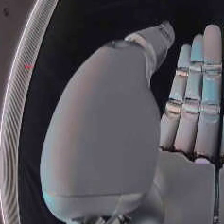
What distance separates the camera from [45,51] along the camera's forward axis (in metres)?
1.19

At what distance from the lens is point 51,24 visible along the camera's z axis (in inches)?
48.48

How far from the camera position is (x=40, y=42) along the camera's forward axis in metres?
1.24

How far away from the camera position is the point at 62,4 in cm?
117.0
